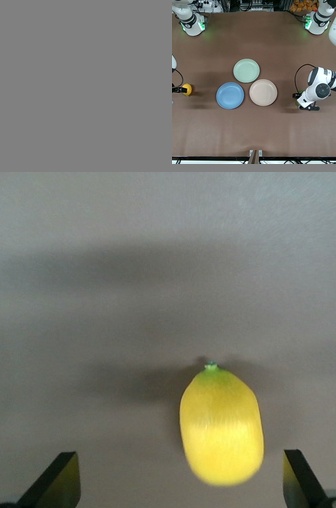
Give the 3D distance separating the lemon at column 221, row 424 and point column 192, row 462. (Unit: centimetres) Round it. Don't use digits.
four centimetres
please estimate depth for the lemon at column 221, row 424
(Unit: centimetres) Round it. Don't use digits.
twenty-three centimetres
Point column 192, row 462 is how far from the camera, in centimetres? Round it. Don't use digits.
twenty-five centimetres
